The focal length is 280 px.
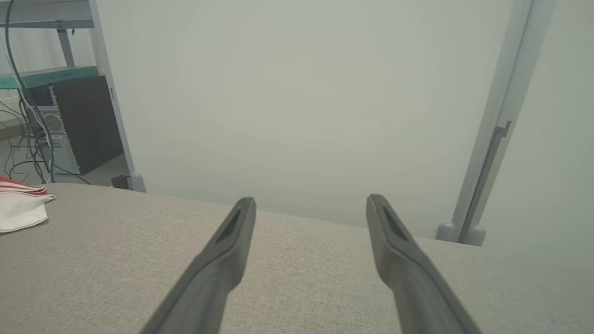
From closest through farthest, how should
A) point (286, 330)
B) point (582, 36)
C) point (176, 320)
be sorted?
1. point (176, 320)
2. point (286, 330)
3. point (582, 36)

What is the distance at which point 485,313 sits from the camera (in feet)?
0.949

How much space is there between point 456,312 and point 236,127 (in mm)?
666

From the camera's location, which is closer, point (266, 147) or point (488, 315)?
point (488, 315)

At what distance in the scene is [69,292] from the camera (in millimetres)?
301

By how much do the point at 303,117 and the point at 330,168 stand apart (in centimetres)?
14.2

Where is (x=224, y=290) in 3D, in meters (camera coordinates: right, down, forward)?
(-0.021, 0.035, 0.080)

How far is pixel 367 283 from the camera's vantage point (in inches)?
12.61

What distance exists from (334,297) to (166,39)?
0.639 metres

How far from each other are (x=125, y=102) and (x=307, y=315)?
0.723 m

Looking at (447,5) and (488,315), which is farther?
(447,5)

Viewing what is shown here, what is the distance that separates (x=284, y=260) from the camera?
1.150 feet

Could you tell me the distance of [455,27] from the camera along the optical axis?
49.4 centimetres

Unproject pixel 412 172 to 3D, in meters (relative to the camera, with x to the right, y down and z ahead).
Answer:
(0.266, 0.014, 0.629)

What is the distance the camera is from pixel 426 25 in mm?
503

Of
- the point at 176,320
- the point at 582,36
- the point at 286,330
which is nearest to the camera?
the point at 176,320

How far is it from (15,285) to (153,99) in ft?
1.654

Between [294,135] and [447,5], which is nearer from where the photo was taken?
[447,5]

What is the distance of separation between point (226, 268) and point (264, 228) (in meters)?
0.344

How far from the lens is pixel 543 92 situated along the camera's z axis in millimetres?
501

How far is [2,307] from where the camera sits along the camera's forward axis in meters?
0.281

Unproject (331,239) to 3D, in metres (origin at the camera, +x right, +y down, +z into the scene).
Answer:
(0.049, 0.104, 0.398)

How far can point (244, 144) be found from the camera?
705 millimetres
